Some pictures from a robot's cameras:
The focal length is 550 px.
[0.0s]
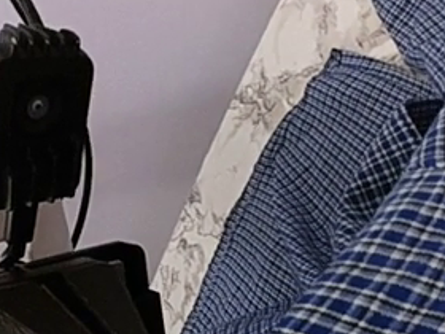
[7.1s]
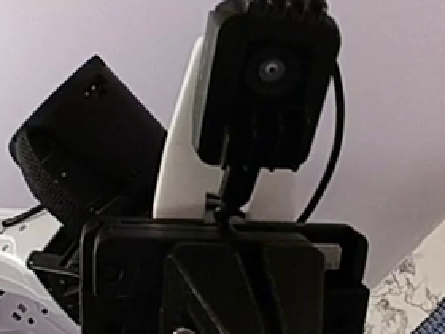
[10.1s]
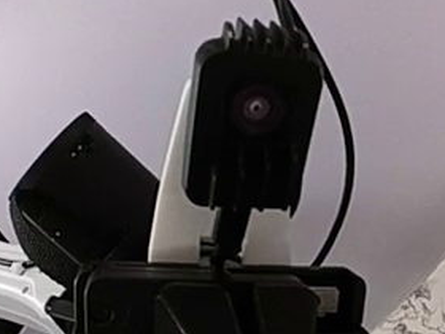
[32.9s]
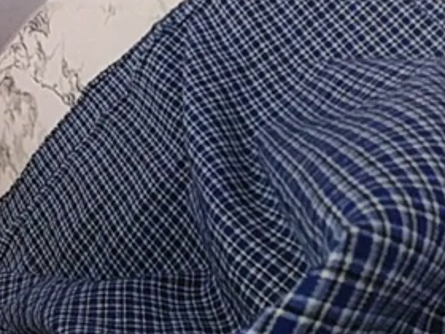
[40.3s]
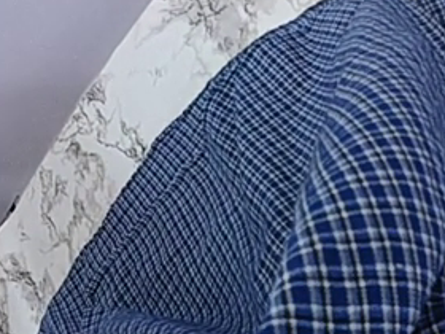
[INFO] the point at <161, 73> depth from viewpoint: 0.437 m
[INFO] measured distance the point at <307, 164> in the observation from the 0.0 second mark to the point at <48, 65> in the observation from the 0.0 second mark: 0.286 m
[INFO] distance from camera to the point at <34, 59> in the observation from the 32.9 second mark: 0.403 m
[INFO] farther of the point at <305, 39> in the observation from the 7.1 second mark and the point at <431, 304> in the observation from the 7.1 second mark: The point at <431, 304> in the observation from the 7.1 second mark
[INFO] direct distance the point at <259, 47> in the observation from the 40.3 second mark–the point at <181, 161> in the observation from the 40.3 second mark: 0.089 m
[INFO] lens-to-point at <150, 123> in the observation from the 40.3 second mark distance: 0.420 m
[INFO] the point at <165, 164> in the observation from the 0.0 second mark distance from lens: 0.682 m
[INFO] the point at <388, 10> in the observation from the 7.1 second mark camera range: 0.659 m
